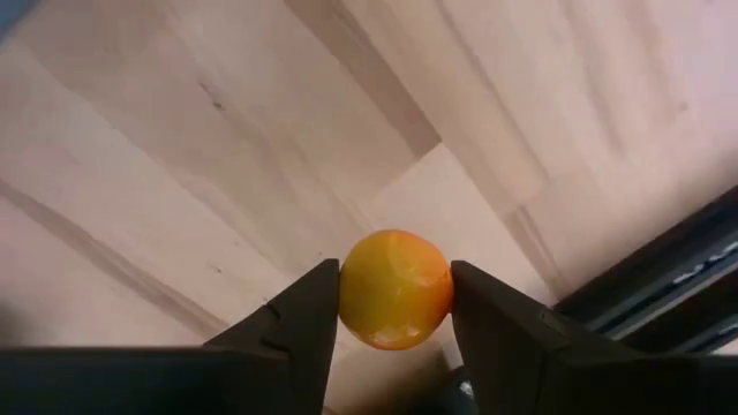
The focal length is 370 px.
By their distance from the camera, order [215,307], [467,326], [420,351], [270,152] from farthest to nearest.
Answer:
[420,351] → [215,307] → [270,152] → [467,326]

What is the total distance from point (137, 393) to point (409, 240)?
3.00 inches

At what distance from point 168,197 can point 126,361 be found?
0.435 ft

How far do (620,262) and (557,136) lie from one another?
0.09 m

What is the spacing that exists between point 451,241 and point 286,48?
0.11 meters

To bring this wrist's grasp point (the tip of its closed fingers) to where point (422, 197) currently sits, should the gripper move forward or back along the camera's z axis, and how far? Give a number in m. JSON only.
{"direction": "forward", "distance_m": 0.056}

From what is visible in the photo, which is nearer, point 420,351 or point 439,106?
point 439,106

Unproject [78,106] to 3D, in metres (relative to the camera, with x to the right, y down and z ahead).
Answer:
(-0.104, -0.037, 0.134)

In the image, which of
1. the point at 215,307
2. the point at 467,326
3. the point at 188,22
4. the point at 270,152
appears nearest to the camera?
the point at 467,326

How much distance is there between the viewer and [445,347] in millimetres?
206

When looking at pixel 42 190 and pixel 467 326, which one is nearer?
pixel 467 326

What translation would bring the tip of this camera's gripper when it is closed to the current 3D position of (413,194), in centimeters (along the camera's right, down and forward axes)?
(1.0, -2.5, 5.5)

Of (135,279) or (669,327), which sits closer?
(135,279)

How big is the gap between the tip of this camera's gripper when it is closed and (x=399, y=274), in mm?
15

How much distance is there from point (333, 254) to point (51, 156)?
116 mm

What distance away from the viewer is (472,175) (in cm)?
16.3

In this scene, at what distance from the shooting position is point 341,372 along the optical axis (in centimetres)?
20.4

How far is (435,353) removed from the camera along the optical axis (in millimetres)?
207

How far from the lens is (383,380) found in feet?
0.69

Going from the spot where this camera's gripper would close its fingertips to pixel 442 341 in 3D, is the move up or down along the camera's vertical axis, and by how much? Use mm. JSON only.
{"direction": "down", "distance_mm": 54}

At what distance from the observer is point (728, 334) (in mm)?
210

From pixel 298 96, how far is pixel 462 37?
6.6 cm

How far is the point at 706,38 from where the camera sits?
0.493 ft

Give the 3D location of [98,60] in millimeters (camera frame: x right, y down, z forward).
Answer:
(-93, -52, 129)

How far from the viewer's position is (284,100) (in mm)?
141

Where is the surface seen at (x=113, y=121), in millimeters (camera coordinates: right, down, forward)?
(-94, -32, 137)

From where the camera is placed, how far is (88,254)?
6.19 inches
